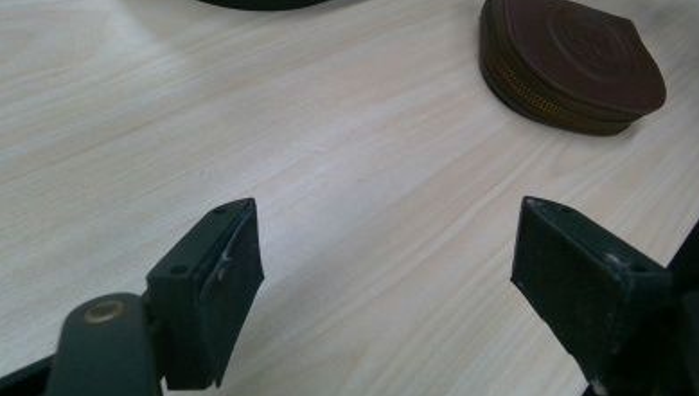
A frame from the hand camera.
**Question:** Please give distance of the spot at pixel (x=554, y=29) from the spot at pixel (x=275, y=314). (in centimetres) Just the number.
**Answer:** 21.2

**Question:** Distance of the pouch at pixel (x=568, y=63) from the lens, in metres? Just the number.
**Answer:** 0.207

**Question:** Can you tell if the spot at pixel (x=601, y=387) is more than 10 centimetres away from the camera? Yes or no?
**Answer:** No.

